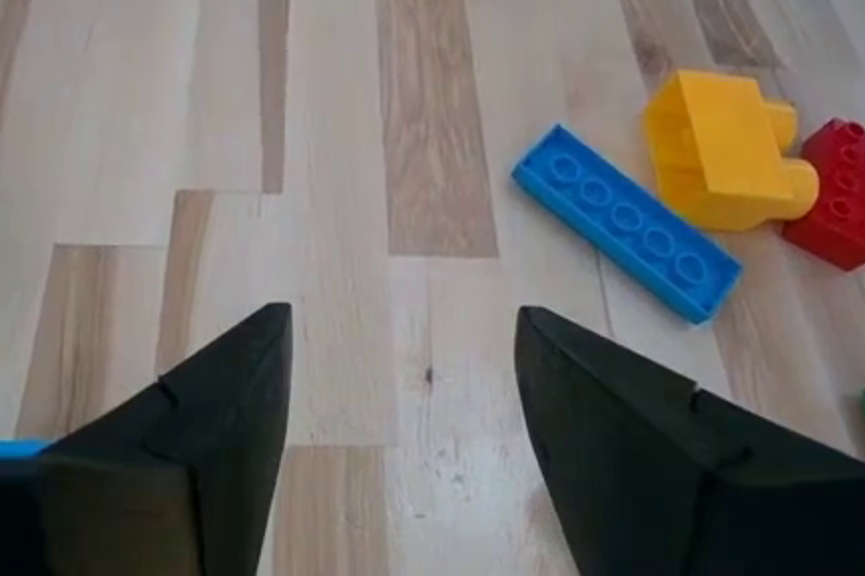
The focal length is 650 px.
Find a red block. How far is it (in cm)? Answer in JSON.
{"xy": [838, 234], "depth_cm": 27.2}
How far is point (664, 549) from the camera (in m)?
0.065
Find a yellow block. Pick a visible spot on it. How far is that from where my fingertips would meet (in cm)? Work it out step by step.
Where the fingertips would meet: pixel (408, 329), depth ≈ 10.9 cm
Yellow block: pixel (718, 130), depth ≈ 27.4 cm
Ahead = object depth - fingertip depth = 27.4 - 10.9 = 16.5 cm
Right of the fingertips ≈ 14.9 cm
Down from the fingertips ≈ -5.7 cm
Total distance = sqrt(ahead^2 + right^2 + down^2) = sqrt(16.5^2 + 14.9^2 + (-5.7)^2) = 23.0 cm
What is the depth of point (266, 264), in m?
0.256
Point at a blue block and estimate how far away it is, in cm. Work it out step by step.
Pixel: (666, 254)
Edges: (531, 151), (722, 297)
Size in the image = sqrt((722 - 531)^2 + (297 - 151)^2) = 240 px
Actual size ≈ 9.7 cm
Distance = focal length * actual size / size in the image = 650 * 9.7 / 240 = 26.3 cm
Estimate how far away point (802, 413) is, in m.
0.252
